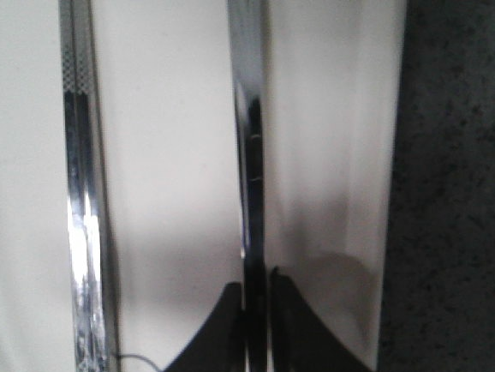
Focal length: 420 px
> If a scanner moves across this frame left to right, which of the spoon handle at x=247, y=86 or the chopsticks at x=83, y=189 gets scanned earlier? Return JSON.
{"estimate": "the chopsticks"}
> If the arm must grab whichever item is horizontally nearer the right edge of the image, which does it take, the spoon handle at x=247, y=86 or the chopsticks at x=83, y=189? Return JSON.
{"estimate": "the spoon handle"}
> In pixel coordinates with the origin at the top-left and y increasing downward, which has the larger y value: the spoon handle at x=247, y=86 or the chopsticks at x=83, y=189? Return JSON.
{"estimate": "the chopsticks"}
